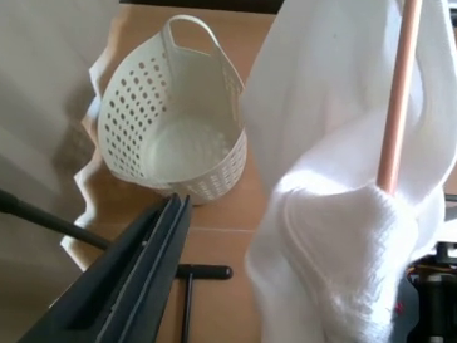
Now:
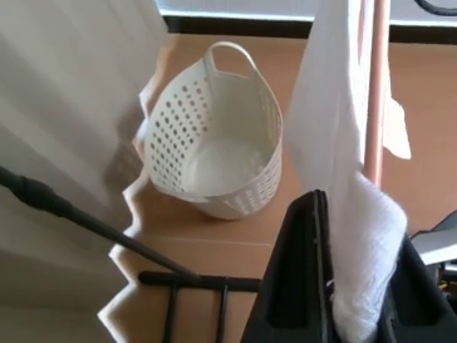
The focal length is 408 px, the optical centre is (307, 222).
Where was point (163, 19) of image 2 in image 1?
out of view
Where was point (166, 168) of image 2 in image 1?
[123, 152]
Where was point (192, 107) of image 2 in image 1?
[150, 85]
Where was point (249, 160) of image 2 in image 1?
[212, 141]
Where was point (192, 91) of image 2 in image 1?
[150, 68]
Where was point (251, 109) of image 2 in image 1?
[214, 89]
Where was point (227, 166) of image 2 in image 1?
[189, 148]
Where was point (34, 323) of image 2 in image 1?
out of view
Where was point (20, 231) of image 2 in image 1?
out of view
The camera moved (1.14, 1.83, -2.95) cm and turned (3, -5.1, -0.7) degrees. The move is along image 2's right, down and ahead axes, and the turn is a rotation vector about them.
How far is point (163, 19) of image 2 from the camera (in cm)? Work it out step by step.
Same point in image 1: out of view, so can't triangulate
Estimated depth ≈ 148.4 cm
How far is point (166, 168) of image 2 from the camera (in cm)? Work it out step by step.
Same point in image 1: (123, 152)
Lens distortion: small
Corrected for the turn = (123, 152) rotated by (-3, 5.1, 0.7) degrees = (167, 174)
Parallax in y = 174 - 168 = 6 px, too small to triangulate
Estimated depth ≈ 120.4 cm
